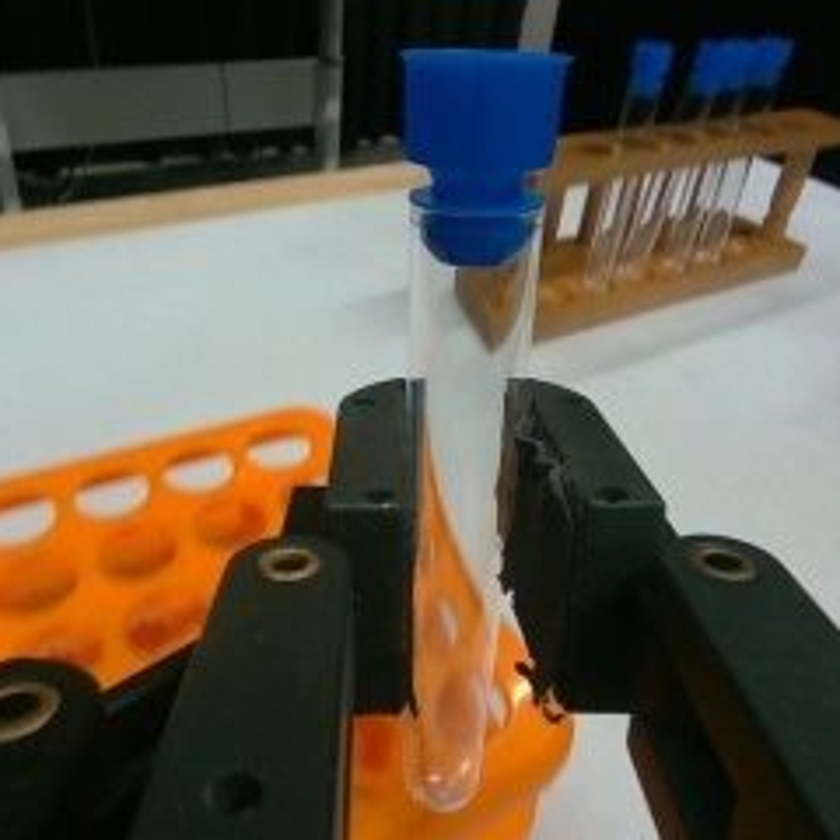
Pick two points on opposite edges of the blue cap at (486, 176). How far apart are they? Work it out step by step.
Physical size ≈ 1.7 cm
Endpoints: (486, 50), (486, 264)
Size in pixels = 264 − 50 = 214 px
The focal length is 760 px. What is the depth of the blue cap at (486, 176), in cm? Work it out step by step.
Distance from the camera = focal length × physical size / size in pixels = 760 × 1.7 / 214 = 6.0 cm
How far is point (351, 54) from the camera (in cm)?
230.9
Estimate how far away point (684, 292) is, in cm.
41.0
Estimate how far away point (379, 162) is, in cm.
241.2
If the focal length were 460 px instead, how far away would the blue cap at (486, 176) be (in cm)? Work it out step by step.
Distance from the camera = focal length × physical size / size in pixels = 460 × 1.7 / 214 = 3.7 cm
